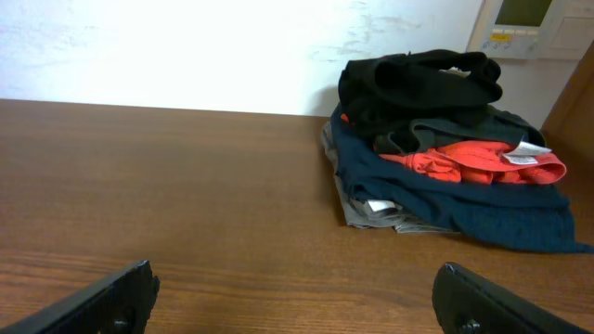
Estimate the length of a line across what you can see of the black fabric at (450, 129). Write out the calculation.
True span ≈ 16.5 cm
Opposite edges: (387, 133), (530, 125)
Span in the image = √((530 - 387)² + (133 - 125)²) = 143 px
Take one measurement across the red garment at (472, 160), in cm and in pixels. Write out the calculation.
True span ≈ 4.8 cm
Opposite edges: (472, 141), (472, 181)
Span in the image = 181 - 141 = 40 px
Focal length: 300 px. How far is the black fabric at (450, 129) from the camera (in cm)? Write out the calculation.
Depth = focal length · true span / span in the image = 300 · 16.5 / 143 = 34.6 cm
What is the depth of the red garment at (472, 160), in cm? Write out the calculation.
Depth = focal length · true span / span in the image = 300 · 4.8 / 40 = 36.0 cm
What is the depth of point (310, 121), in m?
0.598
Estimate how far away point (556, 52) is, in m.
0.544
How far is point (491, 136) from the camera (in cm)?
34.8
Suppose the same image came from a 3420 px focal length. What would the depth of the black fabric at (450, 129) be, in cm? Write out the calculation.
Depth = focal length · true span / span in the image = 3420 · 16.5 / 143 = 394.6 cm
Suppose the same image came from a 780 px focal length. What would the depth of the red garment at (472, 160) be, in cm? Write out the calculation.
Depth = focal length · true span / span in the image = 780 · 4.8 / 40 = 93.6 cm
